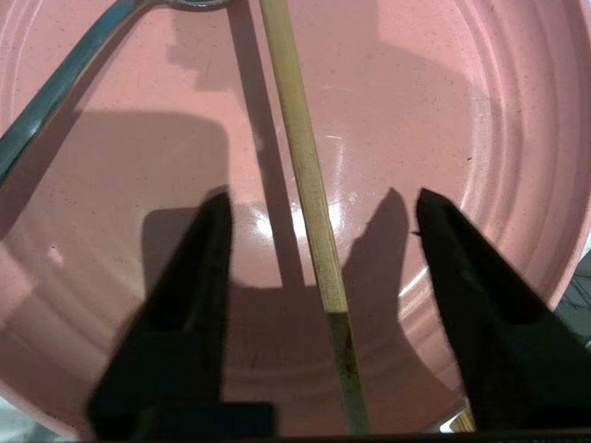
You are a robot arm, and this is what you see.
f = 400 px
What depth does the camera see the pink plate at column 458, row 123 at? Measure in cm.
14.7 centimeters.

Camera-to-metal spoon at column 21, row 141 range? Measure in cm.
11.4 centimeters.

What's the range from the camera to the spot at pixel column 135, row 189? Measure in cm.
13.5 centimeters.

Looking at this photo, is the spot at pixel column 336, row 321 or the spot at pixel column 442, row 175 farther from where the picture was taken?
The spot at pixel column 442, row 175.

